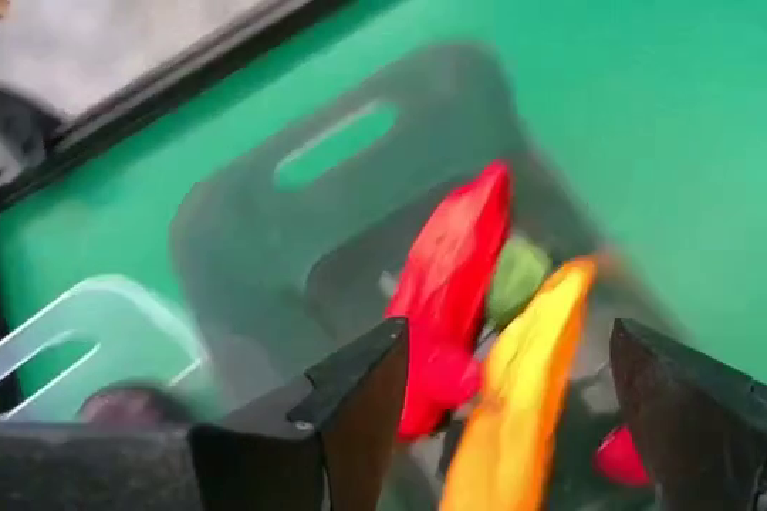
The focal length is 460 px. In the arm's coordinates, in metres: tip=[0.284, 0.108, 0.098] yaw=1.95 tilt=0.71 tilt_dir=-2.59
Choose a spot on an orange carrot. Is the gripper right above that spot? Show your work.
Orange carrot: at (520, 383)
Spot straight below the gripper: (505, 365)
Error right in the image ≈ 0.005 m
Error up in the image ≈ -0.006 m
Image right, in the arm's axes = (cos(yaw), sin(yaw)) = (cos(1.95), sin(1.95)) = (-0.370, 0.929)
Image up, in the arm's axes = (-sin(yaw), cos(yaw)) = (-0.929, -0.370)
Move = error right * image right + error up * image up = 0.005 * (-0.370, 0.929) + (-0.006) * (-0.929, -0.370) = (0.004, 0.007) m
Goal = tip + move = (0.284, 0.108) + (0.004, 0.007) = (0.288, 0.115) m
Length of the move = sqrt(0.004^2 + 0.007^2) = 0.008 m
Lined up (within 0.02 m)? 0.008 < 0.02, so yes
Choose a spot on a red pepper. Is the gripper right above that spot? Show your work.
Red pepper: at (450, 284)
Spot straight below the gripper: (505, 365)
Error right in the image ≈ -0.021 m
Error up in the image ≈ 0.033 m
Image right, in the arm's axes = (cos(yaw), sin(yaw)) = (cos(1.95), sin(1.95)) = (-0.370, 0.929)
Image up, in the arm's axes = (-sin(yaw), cos(yaw)) = (-0.929, -0.370)
Move = error right * image right + error up * image up = -0.021 * (-0.370, 0.929) + 0.033 * (-0.929, -0.370) = (-0.023, -0.032) m
Goal = tip + move = (0.284, 0.108) + (-0.023, -0.032) = (0.261, 0.076) m
Length of the move = sqrt((-0.023)^2 + (-0.032)^2) = 0.039 m
Lined up (within 0.02 m)? 0.039 >= 0.02, so no
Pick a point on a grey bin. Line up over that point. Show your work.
Grey bin: at (252, 213)
Spot straight below the gripper: (505, 365)
Error right in the image ≈ -0.140 m
Error up in the image ≈ 0.094 m
Image right, in the arm's axes = (cos(yaw), sin(yaw)) = (cos(1.95), sin(1.95)) = (-0.370, 0.929)
Image up, in the arm's axes = (-sin(yaw), cos(yaw)) = (-0.929, -0.370)
Move = error right * image right + error up * image up = -0.140 * (-0.370, 0.929) + 0.094 * (-0.929, -0.370) = (-0.036, -0.165) m
Goal = tip + move = (0.284, 0.108) + (-0.036, -0.165) = (0.248, -0.057) m
Length of the move = sqrt((-0.036)^2 + (-0.165)^2) = 0.169 m
Lined up already (within 0.02 m)? 0.169 >= 0.02, so no
